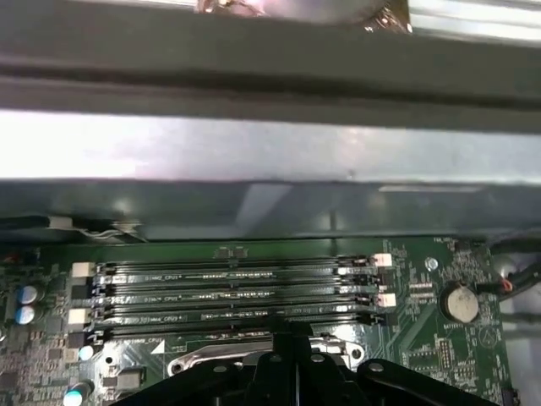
What's the range from the camera to pixel column 183, row 228? Reply in plain English. Estimated at 15.3 cm.
How far is pixel column 87, row 320 from me, looking through this camera? Reply in plain English. Its depth is about 15.0 cm.
I'm trying to figure out if pixel column 98, row 167 or pixel column 95, row 299 is closer to the camera. Which? Reply in plain English. Pixel column 98, row 167 sits closer.
the camera and pixel column 111, row 388 more than 10 cm apart? True or false? True
Who's farther from the camera here, pixel column 488, row 279 or pixel column 49, row 238? Reply in plain English. Pixel column 488, row 279, I'd say.
How far is it from pixel column 183, row 228 over to pixel column 111, row 388? Reply in plain English. I'd say 8.6 cm.
